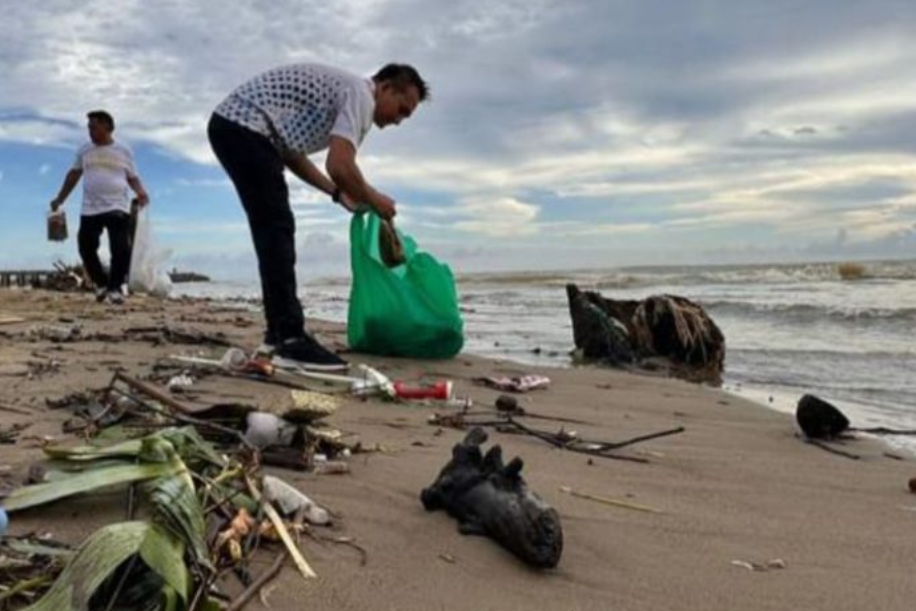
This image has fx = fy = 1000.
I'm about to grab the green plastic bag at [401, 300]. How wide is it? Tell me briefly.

Around 40 centimetres across.

